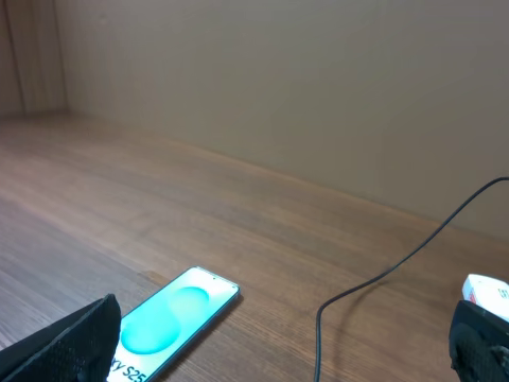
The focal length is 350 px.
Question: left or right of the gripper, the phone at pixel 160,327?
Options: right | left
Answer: left

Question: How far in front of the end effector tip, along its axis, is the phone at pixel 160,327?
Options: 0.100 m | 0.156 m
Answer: 0.156 m

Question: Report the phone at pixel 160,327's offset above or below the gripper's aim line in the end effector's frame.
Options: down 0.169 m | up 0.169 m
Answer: down 0.169 m

